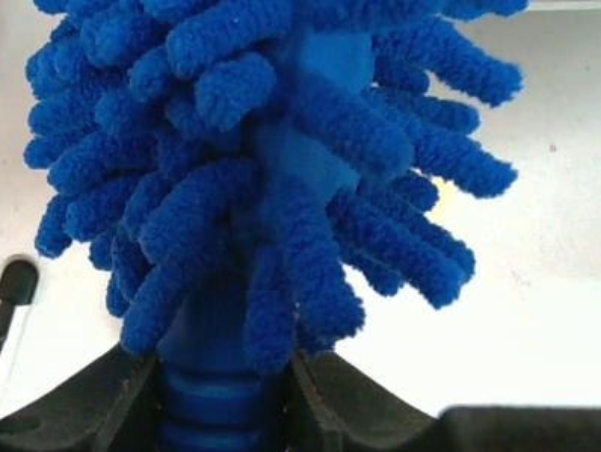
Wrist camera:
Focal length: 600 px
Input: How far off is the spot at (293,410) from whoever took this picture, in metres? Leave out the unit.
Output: 0.097
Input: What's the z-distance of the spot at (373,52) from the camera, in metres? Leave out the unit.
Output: 0.105
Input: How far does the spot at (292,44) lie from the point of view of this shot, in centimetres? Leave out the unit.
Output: 9.0
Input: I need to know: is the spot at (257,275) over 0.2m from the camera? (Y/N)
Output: N.
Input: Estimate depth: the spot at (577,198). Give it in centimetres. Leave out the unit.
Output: 48.5
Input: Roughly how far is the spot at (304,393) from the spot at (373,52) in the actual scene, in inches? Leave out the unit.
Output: 2.3
